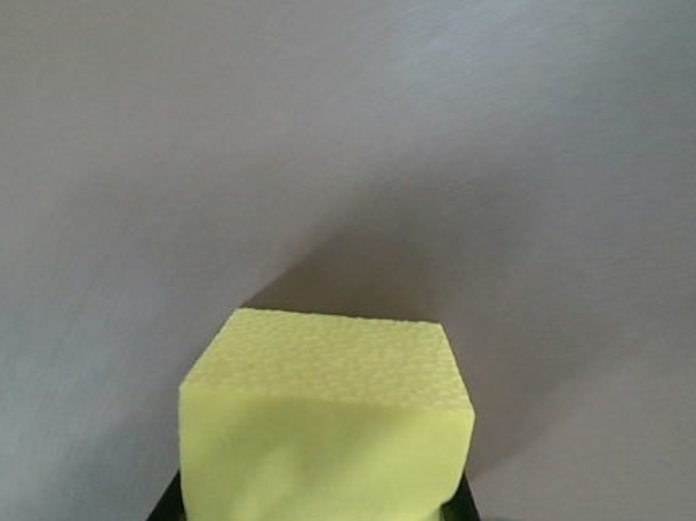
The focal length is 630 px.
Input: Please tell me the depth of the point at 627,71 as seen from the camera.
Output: 6.6 in.
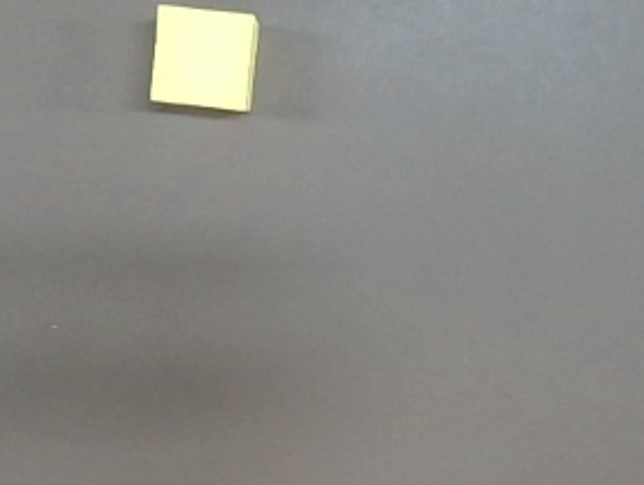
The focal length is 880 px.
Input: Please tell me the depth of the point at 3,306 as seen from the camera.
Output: 25.5 in.
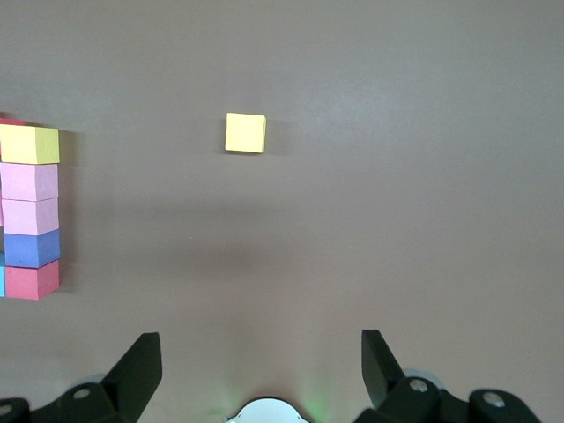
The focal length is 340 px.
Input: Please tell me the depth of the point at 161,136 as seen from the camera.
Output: 24.5 in.
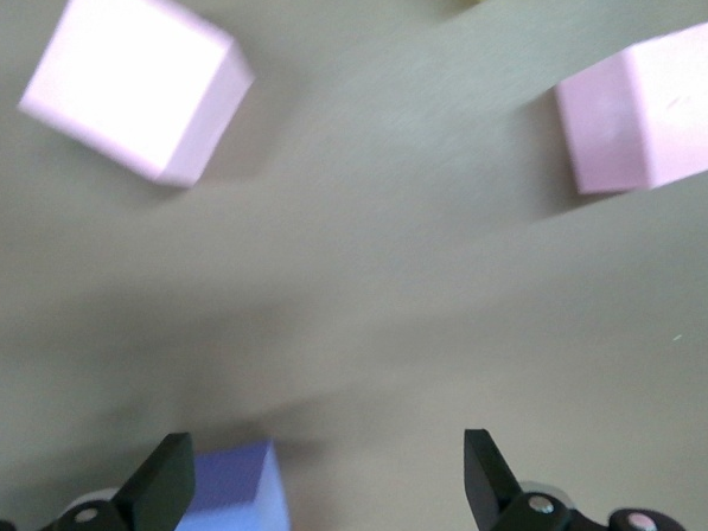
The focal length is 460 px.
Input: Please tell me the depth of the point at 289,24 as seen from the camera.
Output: 9.5 in.
